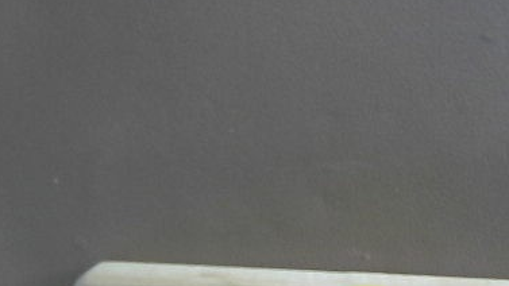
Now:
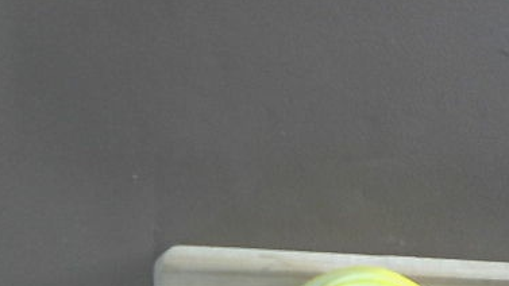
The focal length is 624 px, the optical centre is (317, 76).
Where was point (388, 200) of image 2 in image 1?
[352, 207]
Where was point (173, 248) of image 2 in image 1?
[98, 266]
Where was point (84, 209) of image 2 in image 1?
out of view
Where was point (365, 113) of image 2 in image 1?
[326, 107]
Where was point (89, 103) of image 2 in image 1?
[2, 94]
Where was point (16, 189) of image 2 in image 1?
out of view
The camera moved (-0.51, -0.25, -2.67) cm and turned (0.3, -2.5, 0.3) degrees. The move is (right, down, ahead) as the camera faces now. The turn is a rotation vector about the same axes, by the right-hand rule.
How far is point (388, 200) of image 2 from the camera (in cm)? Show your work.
Match in image 1: (352, 207)
Lens distortion: small
With the camera's turn undone = (352, 207) rotated by (-0.3, 2.5, -0.3) degrees = (380, 211)
Disparity in y = 211 - 200 = 11 px
Pixels from centre = 211 - 76 = 135 px
Depth = (focal length * move down - pixels from centre * move ahead) / disparity = (624 * (-0.25) - 135 * (-2.67)) / 11 = (-156 - (-360.45)) / 11 = 204.45 / 11 = 18.6 cm
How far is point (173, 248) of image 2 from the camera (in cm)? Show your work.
Match in image 1: (98, 266)
Lens distortion: small
With the camera's turn undone = (98, 266) rotated by (-0.3, 2.5, -0.3) degrees = (129, 268)
Disparity in x = 129 - 173 = -44 px
Pixels from centre = 129 - 317 = -188 px
Depth = (focal length * move right - pixels from centre * move ahead) / disparity = (624 * (-0.51) - (-188) * (-2.67)) / (-44) = (-318.24 - 501.96) / (-44) = -820.2 / (-44) = 18.6 cm
